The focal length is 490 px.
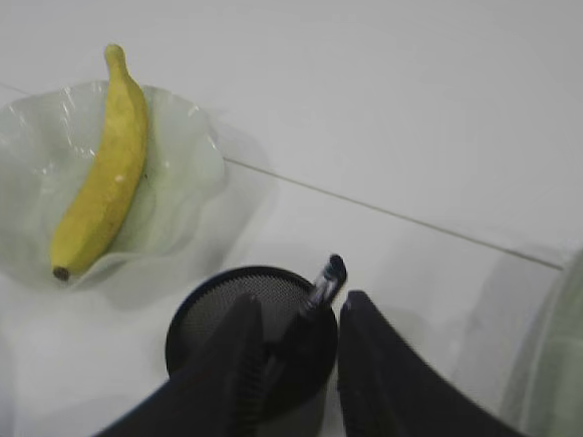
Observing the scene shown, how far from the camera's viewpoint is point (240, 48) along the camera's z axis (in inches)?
22.99

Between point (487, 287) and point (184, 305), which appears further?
point (487, 287)

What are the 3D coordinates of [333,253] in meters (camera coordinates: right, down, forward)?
(0.034, 0.028, 0.392)

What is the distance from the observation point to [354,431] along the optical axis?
101 millimetres

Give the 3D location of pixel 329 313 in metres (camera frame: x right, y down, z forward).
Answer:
(0.019, 0.047, 0.246)

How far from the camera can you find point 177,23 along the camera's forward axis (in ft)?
2.05

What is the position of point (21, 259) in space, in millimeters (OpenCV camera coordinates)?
(-205, 31, 384)

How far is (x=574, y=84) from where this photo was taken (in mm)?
521

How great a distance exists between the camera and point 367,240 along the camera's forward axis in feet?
1.31

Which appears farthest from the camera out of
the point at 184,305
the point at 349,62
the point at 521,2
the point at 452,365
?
the point at 521,2

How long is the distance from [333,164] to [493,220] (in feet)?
0.48

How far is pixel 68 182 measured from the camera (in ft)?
1.46

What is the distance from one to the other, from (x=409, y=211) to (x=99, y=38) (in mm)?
440

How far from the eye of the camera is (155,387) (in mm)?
330

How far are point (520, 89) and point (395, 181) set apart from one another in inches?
7.81

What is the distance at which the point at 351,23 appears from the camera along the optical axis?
613mm

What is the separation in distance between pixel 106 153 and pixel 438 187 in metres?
0.29

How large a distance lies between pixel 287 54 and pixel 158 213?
0.27m

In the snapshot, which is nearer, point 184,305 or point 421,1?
point 184,305

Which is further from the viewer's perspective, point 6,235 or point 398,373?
point 6,235

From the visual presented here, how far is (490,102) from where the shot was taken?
50.7cm

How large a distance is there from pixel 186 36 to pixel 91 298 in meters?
0.37

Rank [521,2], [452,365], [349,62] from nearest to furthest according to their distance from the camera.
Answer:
[452,365] → [349,62] → [521,2]
